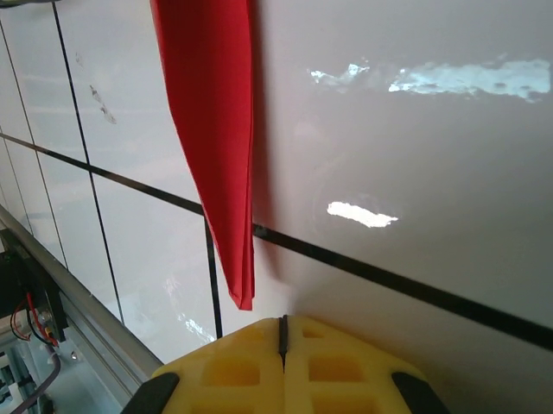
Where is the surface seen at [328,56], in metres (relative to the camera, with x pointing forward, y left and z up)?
(0.067, -0.010, 0.030)

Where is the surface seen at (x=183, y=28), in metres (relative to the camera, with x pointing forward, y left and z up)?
(0.075, 0.020, 0.041)

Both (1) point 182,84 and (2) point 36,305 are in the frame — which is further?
(2) point 36,305

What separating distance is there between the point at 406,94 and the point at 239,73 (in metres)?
0.037

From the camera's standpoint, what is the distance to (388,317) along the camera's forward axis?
7.5 centimetres

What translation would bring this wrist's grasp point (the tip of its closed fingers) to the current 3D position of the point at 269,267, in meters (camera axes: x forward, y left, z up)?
(0.005, 0.004, 0.018)

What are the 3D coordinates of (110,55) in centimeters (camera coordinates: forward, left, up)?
(12.7, 6.2, 5.8)

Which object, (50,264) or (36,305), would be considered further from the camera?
(36,305)

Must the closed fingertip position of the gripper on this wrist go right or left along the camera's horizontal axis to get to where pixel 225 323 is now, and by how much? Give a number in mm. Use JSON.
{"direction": "left", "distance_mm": 21}

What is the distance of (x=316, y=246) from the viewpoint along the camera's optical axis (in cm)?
8.3

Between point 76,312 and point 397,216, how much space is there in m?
0.316

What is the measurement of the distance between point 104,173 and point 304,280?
122mm

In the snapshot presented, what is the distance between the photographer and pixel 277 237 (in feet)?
0.300

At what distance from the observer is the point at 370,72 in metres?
0.062

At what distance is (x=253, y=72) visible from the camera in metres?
0.081

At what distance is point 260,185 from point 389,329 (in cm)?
4.6

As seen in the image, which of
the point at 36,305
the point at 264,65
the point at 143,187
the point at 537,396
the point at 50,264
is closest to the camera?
the point at 537,396

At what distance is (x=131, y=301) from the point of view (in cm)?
18.7

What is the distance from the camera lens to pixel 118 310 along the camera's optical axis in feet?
0.685

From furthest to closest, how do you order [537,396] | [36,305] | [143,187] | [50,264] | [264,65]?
[36,305], [50,264], [143,187], [264,65], [537,396]

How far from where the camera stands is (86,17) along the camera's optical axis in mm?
130

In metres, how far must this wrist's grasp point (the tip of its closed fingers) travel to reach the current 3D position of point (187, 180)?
0.058

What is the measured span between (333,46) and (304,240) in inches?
1.73

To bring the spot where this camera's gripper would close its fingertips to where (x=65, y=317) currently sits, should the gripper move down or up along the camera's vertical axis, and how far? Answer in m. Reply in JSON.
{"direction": "down", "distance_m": 0.073}

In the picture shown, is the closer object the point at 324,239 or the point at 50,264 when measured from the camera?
the point at 324,239

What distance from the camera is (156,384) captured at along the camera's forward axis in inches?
2.39
